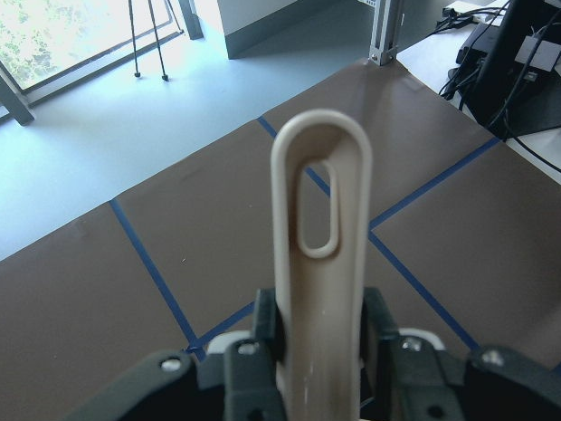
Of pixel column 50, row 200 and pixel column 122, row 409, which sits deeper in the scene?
Pixel column 50, row 200
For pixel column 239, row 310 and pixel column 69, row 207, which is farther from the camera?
Pixel column 69, row 207
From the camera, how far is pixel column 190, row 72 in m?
1.87 m
